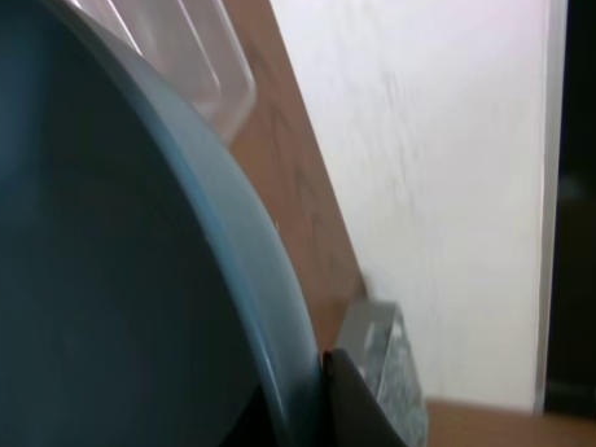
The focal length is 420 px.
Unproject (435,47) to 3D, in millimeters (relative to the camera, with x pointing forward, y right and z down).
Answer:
(572, 190, -242)

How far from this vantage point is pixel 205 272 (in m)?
0.109

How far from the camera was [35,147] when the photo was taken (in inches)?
4.66

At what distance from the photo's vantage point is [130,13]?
1.162 feet

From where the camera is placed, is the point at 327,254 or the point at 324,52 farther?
the point at 327,254

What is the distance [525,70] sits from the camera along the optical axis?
1.826 feet

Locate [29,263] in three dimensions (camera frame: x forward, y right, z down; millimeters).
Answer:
(131, -83, 12)

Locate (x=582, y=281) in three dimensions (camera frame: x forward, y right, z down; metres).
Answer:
(1.420, 0.979, 0.201)

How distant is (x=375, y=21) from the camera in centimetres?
57.6

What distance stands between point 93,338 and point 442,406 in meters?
1.258

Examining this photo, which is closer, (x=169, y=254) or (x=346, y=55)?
(x=169, y=254)

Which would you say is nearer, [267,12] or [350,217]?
[267,12]

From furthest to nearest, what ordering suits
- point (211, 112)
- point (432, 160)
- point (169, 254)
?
point (432, 160) > point (211, 112) > point (169, 254)

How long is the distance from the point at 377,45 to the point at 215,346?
57.9cm

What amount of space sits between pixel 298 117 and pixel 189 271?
591 millimetres

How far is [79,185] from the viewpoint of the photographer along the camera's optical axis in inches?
4.68

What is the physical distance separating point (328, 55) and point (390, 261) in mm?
444

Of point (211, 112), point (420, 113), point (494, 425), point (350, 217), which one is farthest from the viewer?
point (494, 425)

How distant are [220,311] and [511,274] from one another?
2.694ft

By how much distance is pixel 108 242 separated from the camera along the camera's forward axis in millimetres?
119

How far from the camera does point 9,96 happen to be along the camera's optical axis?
0.111 m

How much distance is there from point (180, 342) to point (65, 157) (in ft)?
0.198

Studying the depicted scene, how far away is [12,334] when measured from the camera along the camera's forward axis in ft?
0.447
